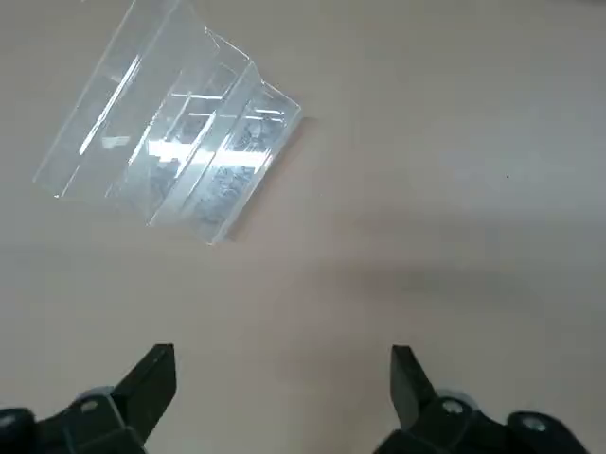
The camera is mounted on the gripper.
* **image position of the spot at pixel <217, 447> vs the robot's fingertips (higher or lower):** Lower
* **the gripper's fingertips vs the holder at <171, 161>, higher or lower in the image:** Lower
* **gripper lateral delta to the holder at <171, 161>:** Left 16.6 cm
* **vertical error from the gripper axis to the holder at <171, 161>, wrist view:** Up 10.1 cm
